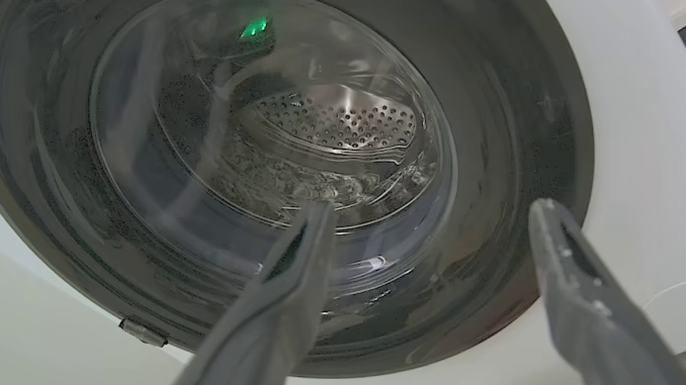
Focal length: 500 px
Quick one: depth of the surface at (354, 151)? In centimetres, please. ~47.1 centimetres
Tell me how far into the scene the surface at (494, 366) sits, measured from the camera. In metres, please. ~0.561 metres
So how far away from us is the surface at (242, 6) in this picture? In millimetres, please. ~382 millimetres
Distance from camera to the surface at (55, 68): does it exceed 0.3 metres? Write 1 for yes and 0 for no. 1
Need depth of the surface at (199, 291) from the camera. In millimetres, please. ~528 millimetres
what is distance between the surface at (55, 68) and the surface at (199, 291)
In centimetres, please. ~23.9 centimetres
